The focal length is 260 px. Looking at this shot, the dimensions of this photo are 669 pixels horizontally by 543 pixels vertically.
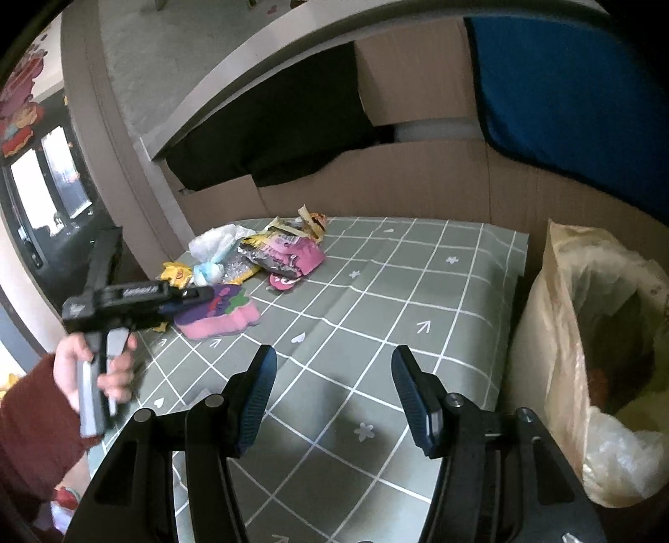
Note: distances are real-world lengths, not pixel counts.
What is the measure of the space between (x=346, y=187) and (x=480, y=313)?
0.284 meters

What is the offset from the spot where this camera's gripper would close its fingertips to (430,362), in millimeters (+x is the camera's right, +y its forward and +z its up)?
(72, 49, -23)

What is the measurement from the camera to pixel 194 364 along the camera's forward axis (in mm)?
243

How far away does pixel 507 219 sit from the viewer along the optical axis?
274 mm

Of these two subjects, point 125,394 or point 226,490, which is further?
point 125,394

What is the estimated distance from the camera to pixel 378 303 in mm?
244

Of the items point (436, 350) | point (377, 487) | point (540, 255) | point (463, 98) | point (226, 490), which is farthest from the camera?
point (540, 255)

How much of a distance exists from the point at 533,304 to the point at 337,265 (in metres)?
0.223

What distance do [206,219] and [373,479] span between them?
0.815 meters

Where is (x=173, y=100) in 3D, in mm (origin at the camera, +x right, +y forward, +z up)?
(-607, 649, 694)

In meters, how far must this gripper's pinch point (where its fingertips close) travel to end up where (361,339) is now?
0.089

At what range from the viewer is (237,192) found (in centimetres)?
55.6

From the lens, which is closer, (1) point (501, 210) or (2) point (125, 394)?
(2) point (125, 394)

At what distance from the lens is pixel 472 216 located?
30.4 cm

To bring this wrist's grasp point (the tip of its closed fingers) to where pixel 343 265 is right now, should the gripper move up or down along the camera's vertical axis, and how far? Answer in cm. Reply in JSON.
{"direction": "up", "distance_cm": 5.9}

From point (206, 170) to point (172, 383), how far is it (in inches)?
20.61

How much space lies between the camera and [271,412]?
17.9 cm

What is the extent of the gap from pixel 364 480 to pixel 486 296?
0.184 m

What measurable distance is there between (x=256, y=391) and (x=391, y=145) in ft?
1.089

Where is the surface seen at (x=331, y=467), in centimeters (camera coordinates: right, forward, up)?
(-0.2, 13.5, -11.8)

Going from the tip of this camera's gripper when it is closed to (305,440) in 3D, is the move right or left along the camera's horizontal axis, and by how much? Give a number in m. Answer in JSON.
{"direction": "left", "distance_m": 0.021}

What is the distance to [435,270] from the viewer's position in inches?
10.08

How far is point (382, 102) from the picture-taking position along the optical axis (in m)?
0.267

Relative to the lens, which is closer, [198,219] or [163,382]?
[163,382]

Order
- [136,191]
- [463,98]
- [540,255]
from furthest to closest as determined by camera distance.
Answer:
[136,191] → [540,255] → [463,98]

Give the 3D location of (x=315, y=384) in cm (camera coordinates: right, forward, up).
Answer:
(-1.5, 19.1, -7.9)

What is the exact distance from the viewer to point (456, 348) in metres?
0.178
